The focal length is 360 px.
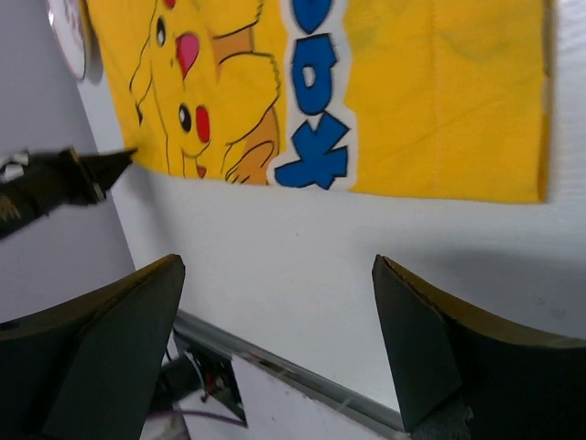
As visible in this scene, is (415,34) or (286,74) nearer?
(415,34)

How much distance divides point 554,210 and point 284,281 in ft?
0.721

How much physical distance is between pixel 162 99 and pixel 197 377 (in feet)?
1.291

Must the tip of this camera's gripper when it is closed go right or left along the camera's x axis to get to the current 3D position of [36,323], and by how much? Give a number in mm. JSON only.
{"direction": "left", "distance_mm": 49}

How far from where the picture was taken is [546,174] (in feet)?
0.480

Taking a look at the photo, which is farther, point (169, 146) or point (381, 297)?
point (169, 146)

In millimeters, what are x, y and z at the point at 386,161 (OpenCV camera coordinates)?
(52, -36, 200)

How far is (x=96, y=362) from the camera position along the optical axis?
83mm

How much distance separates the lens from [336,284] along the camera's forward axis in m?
0.270

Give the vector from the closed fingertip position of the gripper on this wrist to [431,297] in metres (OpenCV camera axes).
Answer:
(0.044, 0.003, -0.052)

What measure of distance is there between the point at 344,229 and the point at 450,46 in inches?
4.94

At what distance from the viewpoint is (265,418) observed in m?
0.437

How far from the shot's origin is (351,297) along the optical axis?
26.1 cm

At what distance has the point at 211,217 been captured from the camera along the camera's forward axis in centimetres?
39.9

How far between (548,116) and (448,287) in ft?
0.319

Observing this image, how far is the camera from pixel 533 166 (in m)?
0.147

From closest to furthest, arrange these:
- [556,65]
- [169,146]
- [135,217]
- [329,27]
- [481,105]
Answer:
[556,65] → [481,105] → [329,27] → [169,146] → [135,217]

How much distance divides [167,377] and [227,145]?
371mm

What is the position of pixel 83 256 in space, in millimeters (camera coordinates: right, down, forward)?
(-438, 64, 744)

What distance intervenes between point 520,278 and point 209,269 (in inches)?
14.01

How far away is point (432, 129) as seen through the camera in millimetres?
175

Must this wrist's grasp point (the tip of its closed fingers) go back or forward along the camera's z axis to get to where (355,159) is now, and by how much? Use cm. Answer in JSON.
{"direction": "forward", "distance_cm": 6.8}

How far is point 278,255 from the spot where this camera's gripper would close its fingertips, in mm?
169

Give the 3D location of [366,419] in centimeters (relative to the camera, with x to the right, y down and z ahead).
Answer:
(6.0, 15.7, 28.9)

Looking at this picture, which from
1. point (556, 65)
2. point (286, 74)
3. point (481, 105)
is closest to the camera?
point (556, 65)

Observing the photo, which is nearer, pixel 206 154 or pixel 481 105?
pixel 481 105

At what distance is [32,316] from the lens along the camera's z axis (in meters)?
0.083
